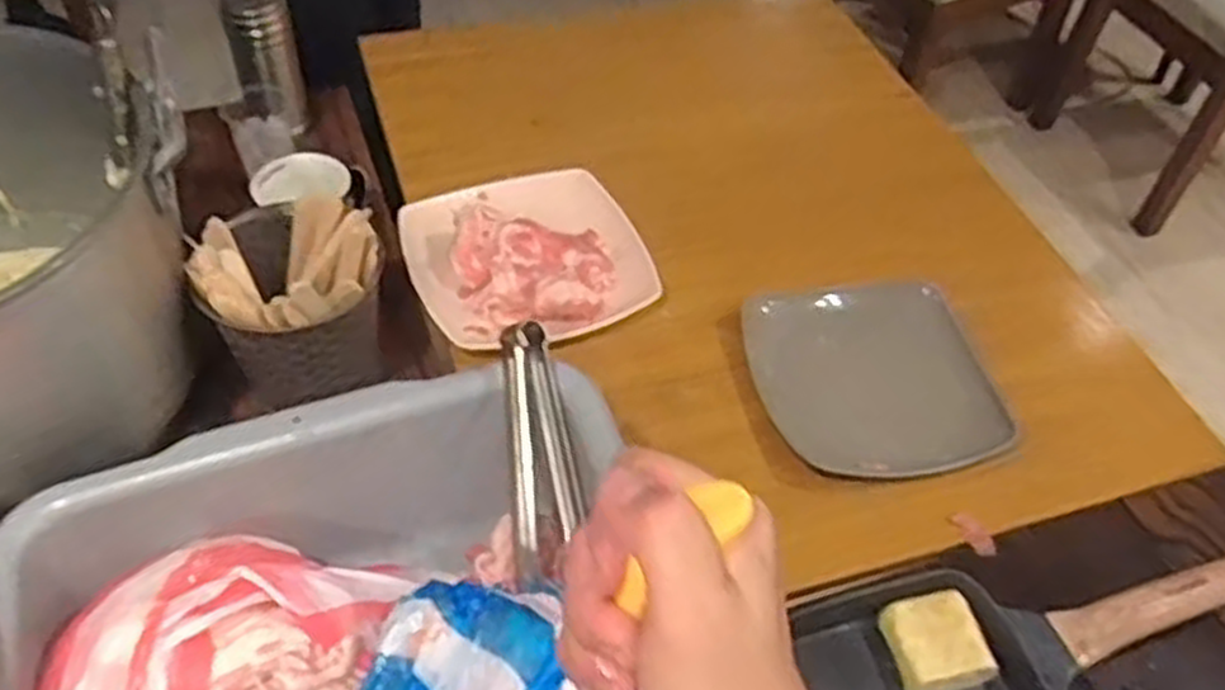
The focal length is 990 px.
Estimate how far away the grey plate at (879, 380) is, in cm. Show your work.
Opposite edges: (752, 382), (992, 382)
True size ~ 20.3 cm
Apparent size = 992 - 752 = 240 px
Distance = focal length * true size / apparent size = 990 * 20.3 / 240 = 83.7 cm
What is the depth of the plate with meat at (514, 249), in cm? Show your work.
Opposite edges: (415, 289), (639, 233)
True size ~ 21.1 cm
Apparent size = sqrt((639 - 415)**2 + (289 - 233)**2) = 231 px
Distance = focal length * true size / apparent size = 990 * 21.1 / 231 = 90.4 cm
